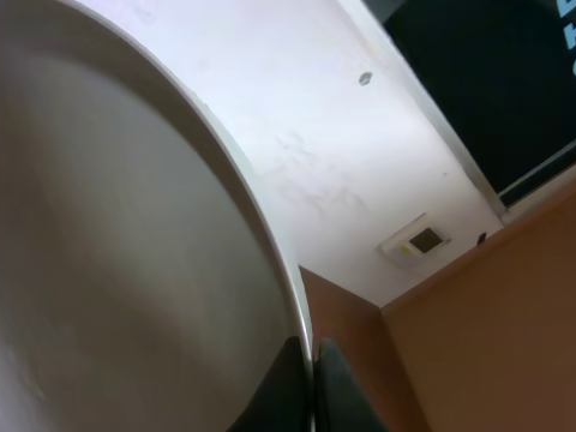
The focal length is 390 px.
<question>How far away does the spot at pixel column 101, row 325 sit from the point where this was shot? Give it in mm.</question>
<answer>124 millimeters</answer>
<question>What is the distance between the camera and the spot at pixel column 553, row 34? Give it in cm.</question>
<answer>59.2 centimeters</answer>
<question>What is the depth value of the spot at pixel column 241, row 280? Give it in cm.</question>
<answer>10.5 centimeters</answer>
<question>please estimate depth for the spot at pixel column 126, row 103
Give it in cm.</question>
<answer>10.4 centimeters</answer>
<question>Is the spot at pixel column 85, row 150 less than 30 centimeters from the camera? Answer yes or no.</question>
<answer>Yes</answer>
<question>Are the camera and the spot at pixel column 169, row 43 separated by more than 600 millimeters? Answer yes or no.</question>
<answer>No</answer>
